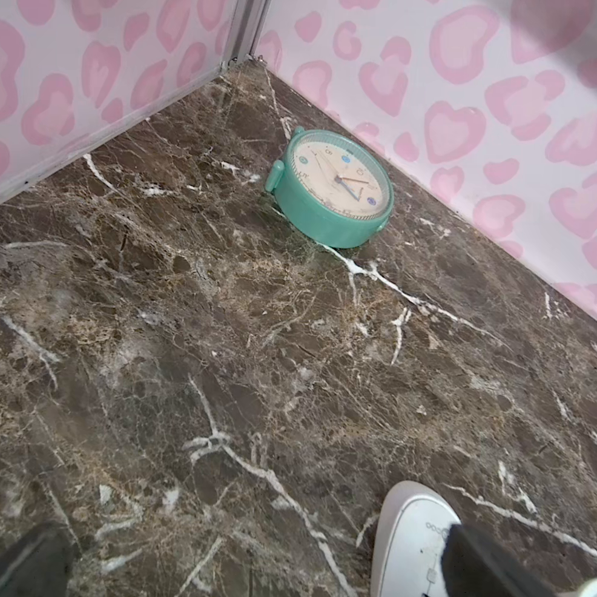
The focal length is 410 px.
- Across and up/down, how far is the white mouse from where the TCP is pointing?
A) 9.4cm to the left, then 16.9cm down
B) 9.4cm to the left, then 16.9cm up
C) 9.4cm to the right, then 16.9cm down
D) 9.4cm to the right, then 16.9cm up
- C)
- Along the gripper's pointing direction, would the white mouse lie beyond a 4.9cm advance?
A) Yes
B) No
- A)
